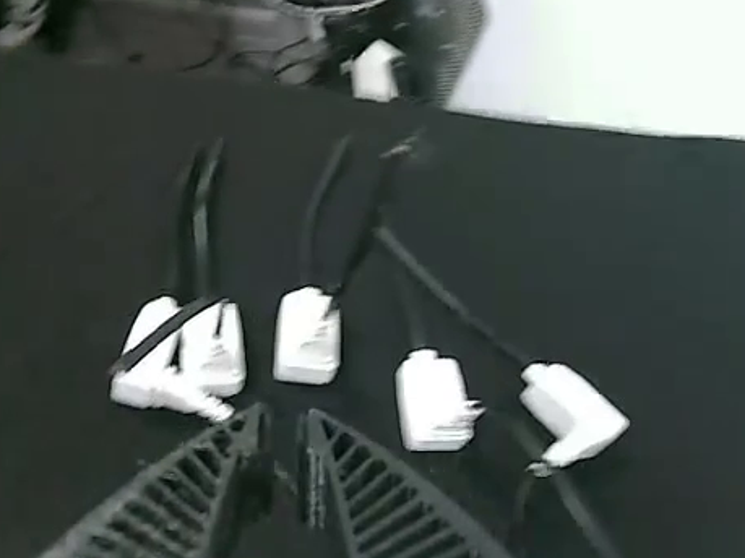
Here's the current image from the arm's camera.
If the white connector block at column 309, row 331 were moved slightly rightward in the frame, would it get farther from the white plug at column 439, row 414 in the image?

no

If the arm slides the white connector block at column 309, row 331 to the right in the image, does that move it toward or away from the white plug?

toward

